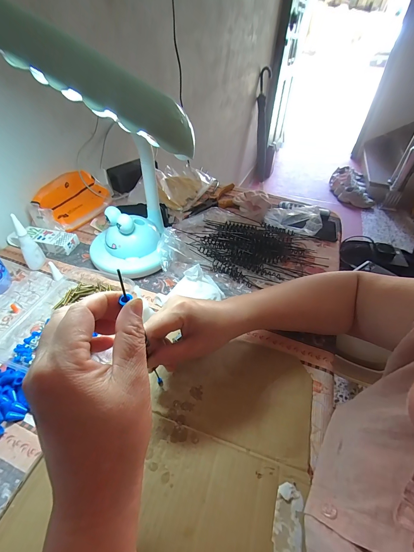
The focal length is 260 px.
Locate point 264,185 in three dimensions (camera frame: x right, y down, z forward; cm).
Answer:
(58.8, -93.5, 267.2)

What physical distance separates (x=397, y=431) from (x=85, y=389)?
25.0 cm

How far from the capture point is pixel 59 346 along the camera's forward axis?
0.141 metres

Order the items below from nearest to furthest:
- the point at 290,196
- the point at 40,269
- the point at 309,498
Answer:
1. the point at 309,498
2. the point at 40,269
3. the point at 290,196

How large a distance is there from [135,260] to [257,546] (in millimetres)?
368

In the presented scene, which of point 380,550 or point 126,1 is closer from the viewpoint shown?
point 380,550

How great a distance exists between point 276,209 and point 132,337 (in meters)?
0.462

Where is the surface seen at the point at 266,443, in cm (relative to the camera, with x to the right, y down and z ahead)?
(6.2, 17.4, 27.1)

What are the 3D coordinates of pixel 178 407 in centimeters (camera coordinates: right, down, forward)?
(-3.2, 14.8, 29.2)

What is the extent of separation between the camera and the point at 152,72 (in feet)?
2.720

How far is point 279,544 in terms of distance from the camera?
218 millimetres

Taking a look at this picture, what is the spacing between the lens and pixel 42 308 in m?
0.385

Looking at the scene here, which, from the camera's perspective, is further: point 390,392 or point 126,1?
point 126,1

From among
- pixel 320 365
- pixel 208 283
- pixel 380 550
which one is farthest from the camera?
pixel 208 283

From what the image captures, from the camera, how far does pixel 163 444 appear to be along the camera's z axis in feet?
0.871

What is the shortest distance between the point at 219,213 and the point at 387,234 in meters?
2.119

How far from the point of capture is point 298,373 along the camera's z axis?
1.078ft

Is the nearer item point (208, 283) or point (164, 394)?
point (164, 394)

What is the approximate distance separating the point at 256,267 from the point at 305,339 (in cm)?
14.7

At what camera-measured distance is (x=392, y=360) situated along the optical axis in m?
0.283

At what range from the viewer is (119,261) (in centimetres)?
42.8

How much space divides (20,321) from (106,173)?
0.434m

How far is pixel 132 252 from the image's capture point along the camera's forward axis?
17.17 inches
